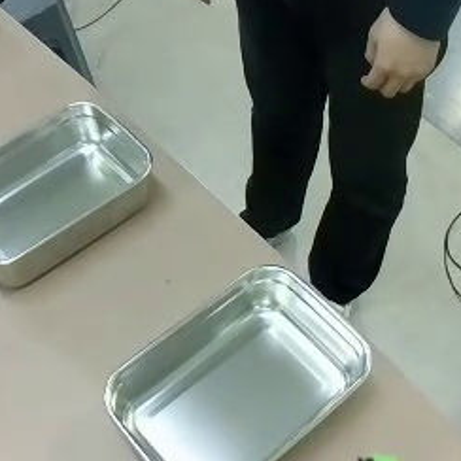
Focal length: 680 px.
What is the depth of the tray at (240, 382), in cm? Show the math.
Real size ≈ 13.2 cm
Opposite edges: (185, 319), (292, 446)
Size in the image = sqrt((292 - 185)^2 + (446 - 319)^2) = 166 px
Distance from the camera = focal length * real size / size in the image = 680 * 13.2 / 166 = 54.1 cm
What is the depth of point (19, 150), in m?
0.652
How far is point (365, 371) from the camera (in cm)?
48.4
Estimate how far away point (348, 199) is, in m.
1.218
